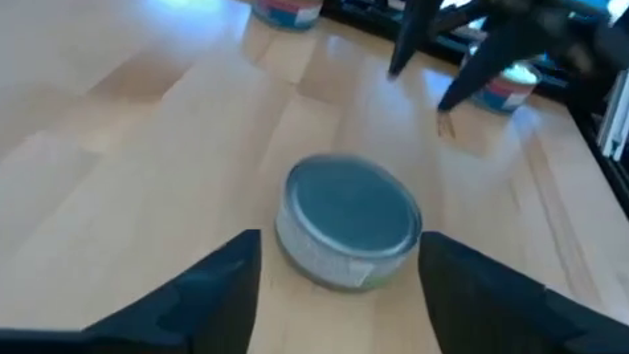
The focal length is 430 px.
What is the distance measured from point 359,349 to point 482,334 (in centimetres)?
16.4

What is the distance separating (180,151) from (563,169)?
0.369 meters

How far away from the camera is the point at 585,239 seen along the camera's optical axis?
359 mm

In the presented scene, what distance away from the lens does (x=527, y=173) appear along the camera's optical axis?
409 millimetres

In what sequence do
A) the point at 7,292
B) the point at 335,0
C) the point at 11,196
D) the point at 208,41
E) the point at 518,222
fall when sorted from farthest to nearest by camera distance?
the point at 335,0 → the point at 208,41 → the point at 518,222 → the point at 11,196 → the point at 7,292

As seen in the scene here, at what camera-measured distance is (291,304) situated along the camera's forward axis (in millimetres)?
233

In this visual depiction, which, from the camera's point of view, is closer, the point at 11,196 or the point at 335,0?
the point at 11,196

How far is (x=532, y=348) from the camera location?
62mm

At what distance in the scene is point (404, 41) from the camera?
0.865ft

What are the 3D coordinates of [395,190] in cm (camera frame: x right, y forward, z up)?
(5.1, 27.3, -0.8)

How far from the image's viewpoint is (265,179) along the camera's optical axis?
0.982 ft

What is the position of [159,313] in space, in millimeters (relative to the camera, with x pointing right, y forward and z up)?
(-22, 60, -19)

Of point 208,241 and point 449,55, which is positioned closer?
point 208,241

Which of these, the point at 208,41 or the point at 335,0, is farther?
the point at 335,0

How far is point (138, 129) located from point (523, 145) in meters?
0.371

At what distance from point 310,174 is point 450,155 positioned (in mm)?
180

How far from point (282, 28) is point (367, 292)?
338 millimetres

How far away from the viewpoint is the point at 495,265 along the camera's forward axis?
0.085 metres

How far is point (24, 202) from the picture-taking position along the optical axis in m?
0.228

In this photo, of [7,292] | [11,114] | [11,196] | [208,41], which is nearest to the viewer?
[7,292]

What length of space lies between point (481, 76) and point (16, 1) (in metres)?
0.395

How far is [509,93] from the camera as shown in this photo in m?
0.469

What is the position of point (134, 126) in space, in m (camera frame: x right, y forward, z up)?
(-0.128, 0.299, 0.036)
